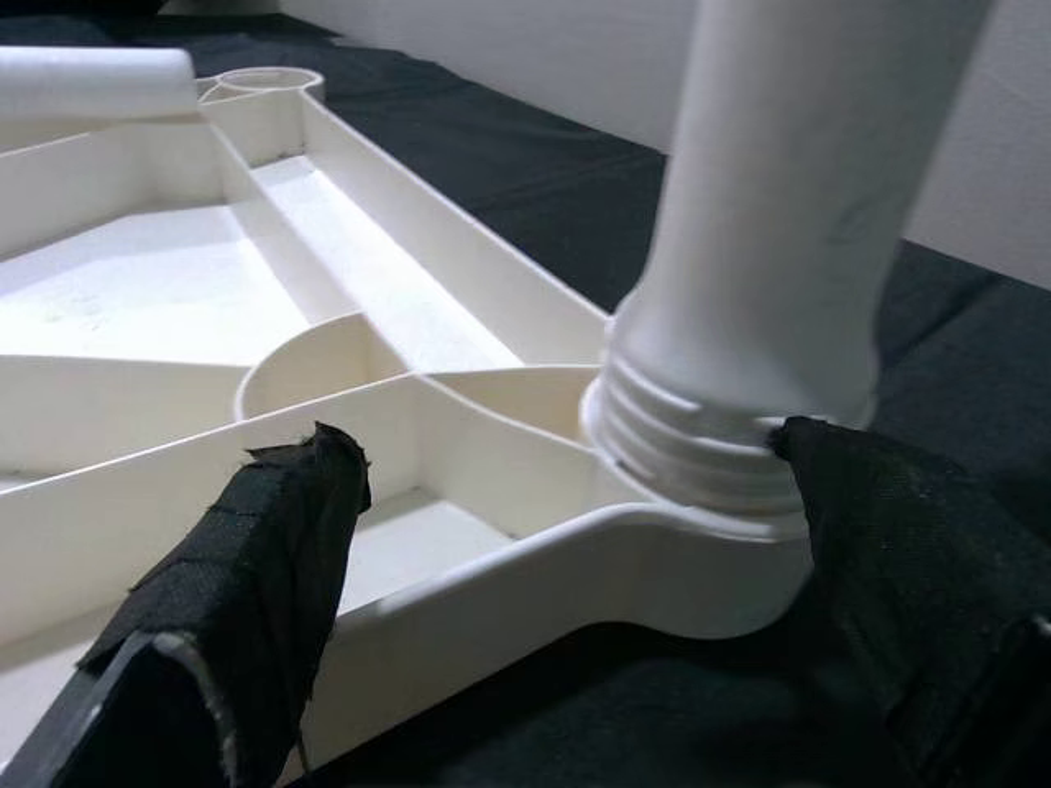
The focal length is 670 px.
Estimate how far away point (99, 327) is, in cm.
25.6
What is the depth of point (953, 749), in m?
0.063
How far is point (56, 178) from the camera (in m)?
0.317
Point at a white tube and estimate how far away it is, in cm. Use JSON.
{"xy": [815, 102], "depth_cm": 9.4}
